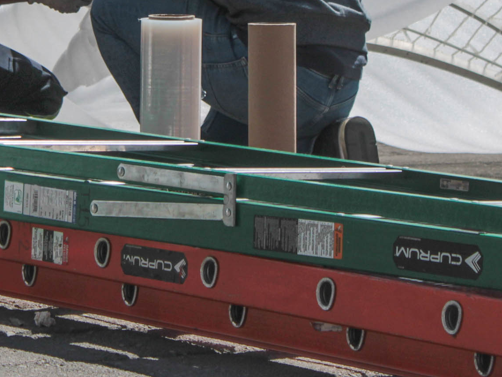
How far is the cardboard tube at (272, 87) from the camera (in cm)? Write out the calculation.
Endpoints: (272, 23), (272, 148)
Physical size ≈ 29.9 cm
Size in the image = 148 - 23 = 125 px
Focal length ≈ 3210 px
Depth = focal length * physical size / size in the image = 3210 * 29.9 / 125 = 767.8 cm
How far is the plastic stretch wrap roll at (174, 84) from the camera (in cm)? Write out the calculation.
Endpoints: (172, 14), (171, 136)
Physical size ≈ 29.7 cm
Size in the image = sqrt((172 - 171)^2 + (136 - 14)^2) = 122 px
Depth = focal length * physical size / size in the image = 3210 * 29.7 / 122 = 781.5 cm
